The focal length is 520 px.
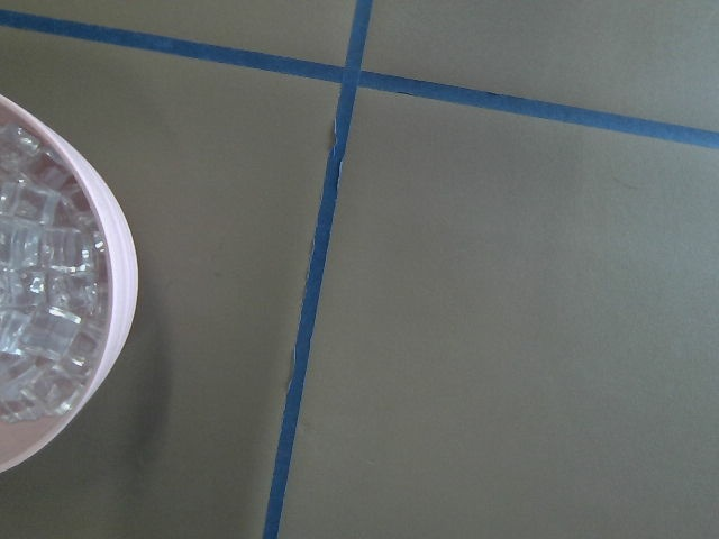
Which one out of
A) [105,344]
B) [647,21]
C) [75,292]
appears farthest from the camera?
[647,21]

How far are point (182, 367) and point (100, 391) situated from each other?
58mm

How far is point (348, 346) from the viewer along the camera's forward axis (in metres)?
0.340

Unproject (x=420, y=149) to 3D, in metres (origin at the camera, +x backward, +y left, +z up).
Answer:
(-0.332, -0.038, 0.075)

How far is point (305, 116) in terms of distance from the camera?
33.1cm

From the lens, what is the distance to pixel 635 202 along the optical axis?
1.088 feet

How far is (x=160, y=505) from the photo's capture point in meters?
0.348

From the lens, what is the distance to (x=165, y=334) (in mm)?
341

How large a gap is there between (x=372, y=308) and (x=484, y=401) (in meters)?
0.096

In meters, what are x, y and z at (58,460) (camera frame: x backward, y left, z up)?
(-0.347, 0.203, -0.130)

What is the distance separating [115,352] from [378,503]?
0.195 meters

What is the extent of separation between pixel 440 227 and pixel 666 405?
0.620 ft

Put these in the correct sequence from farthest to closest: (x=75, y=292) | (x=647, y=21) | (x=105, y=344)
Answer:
(x=647, y=21)
(x=75, y=292)
(x=105, y=344)

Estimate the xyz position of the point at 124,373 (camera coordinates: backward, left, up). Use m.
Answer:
(-0.343, 0.156, -0.070)

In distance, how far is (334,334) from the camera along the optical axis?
34.0cm

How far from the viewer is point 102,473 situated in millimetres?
347

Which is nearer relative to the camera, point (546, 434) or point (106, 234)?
point (106, 234)

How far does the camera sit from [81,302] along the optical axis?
285 millimetres

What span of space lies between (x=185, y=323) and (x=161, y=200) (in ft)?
0.268

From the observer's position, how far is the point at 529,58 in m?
0.327

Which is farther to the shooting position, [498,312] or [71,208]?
[498,312]

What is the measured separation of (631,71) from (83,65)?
34.8 centimetres

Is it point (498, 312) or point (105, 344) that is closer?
point (105, 344)
